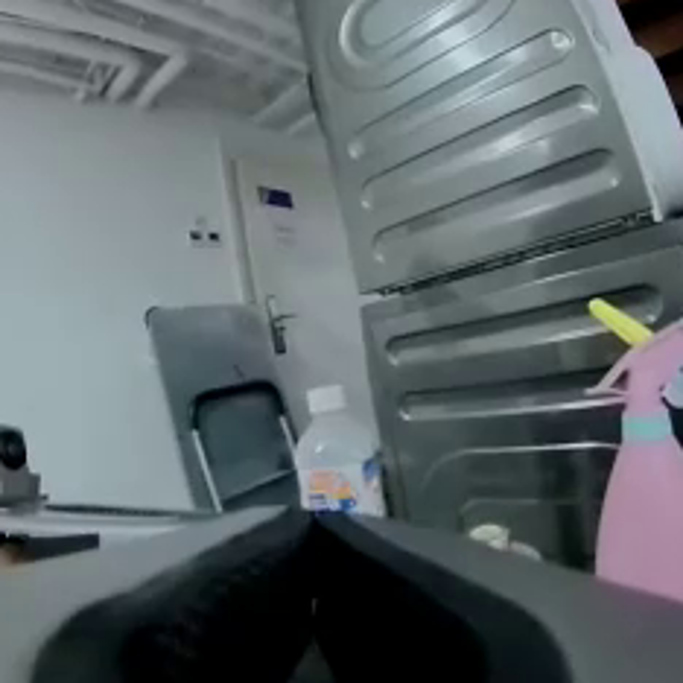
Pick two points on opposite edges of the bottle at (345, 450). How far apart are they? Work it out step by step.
True size: about 6.4 cm
Opposite edges: (296, 450), (375, 450)
Size in the image = 375 - 296 = 79 px
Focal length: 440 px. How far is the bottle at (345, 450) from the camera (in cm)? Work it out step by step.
Depth = focal length * true size / size in the image = 440 * 6.4 / 79 = 35.6 cm
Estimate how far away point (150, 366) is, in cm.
190.3
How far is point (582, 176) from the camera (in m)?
0.512
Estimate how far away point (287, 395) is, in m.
2.390
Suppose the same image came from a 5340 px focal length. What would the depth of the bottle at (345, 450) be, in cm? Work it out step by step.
Depth = focal length * true size / size in the image = 5340 * 6.4 / 79 = 432.6 cm
